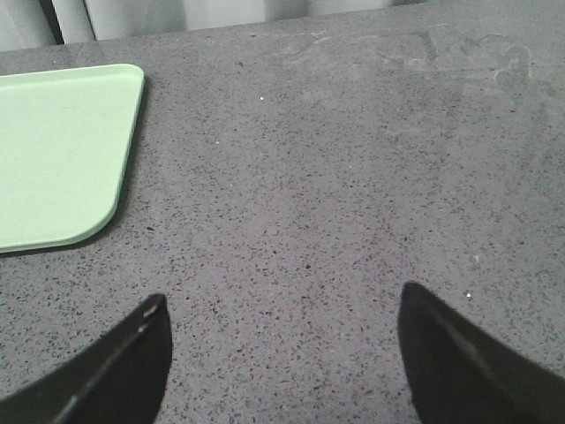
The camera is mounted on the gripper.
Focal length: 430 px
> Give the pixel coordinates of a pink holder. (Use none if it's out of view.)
none
